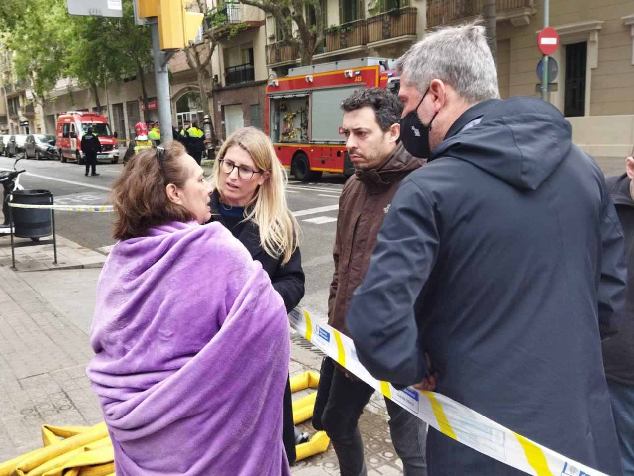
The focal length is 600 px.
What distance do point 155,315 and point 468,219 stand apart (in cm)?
82

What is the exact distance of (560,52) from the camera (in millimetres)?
20136

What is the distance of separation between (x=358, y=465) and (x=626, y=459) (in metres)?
1.04

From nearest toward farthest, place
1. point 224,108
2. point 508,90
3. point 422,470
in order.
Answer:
point 422,470 → point 508,90 → point 224,108

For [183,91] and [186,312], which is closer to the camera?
[186,312]

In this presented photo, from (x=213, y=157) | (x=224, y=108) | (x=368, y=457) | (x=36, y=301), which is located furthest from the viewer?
(x=224, y=108)

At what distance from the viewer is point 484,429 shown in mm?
1509

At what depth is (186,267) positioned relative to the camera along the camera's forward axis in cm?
157

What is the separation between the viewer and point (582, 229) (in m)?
1.53

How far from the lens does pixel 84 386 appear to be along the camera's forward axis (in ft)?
13.4

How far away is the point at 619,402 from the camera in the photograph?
2.40 m

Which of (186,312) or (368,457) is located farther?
(368,457)

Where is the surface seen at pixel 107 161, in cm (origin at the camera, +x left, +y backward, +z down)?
(1072, -3023, -392)

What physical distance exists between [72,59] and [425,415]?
37254 mm

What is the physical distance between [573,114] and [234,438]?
20.7 metres

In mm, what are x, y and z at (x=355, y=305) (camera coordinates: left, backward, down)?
(-92, -1469, 162)

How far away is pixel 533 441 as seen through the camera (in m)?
1.50

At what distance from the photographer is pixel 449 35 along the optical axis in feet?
5.48

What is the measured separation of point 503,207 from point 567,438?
587 mm

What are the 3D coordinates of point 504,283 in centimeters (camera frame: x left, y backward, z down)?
(-44, -146, 11)

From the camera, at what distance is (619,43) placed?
60.4 ft

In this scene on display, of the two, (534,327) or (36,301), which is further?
(36,301)

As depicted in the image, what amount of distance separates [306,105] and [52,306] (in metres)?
12.2
